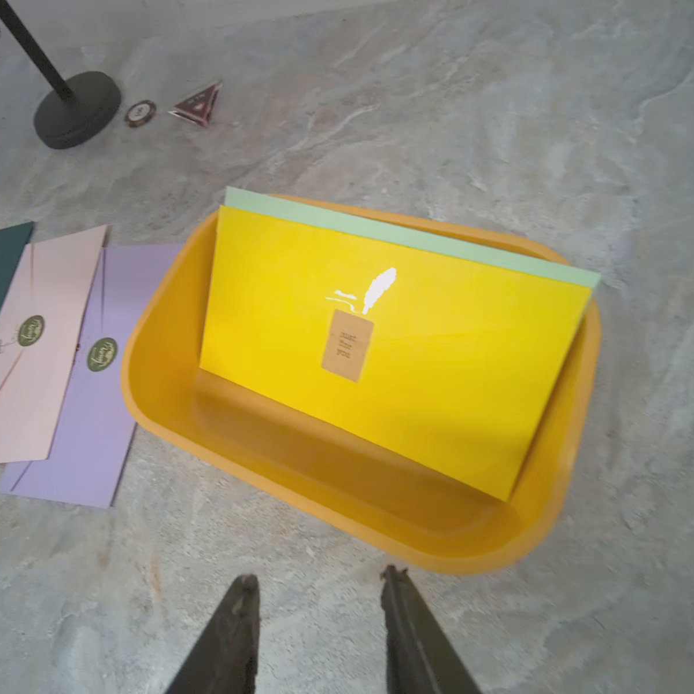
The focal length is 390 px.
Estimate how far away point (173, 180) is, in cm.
40.8
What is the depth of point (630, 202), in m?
0.278
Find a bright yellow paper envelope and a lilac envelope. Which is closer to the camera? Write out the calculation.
Bright yellow paper envelope: pixel (413, 345), depth ≈ 21.8 cm
Lilac envelope: pixel (74, 475), depth ≈ 29.5 cm
Depths: 21.8 < 29.5
Closer: bright yellow paper envelope
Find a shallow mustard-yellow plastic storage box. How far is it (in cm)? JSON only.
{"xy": [417, 514], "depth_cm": 23.0}
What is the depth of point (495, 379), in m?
0.205
